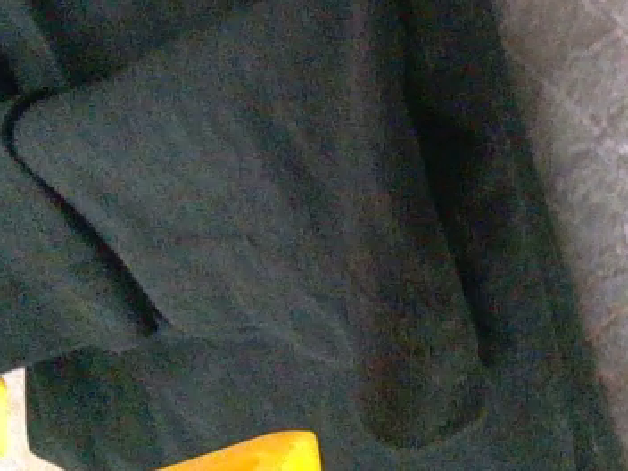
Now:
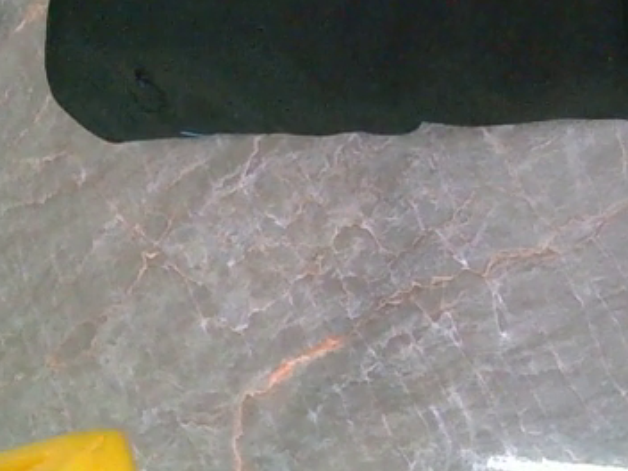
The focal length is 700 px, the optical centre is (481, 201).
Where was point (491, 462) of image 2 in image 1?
out of view
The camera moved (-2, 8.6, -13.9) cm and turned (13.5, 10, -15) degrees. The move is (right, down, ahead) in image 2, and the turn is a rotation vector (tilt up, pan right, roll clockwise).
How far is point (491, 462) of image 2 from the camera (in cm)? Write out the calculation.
In image 1: out of view, so can't triangulate
Estimated depth ≈ 26.9 cm
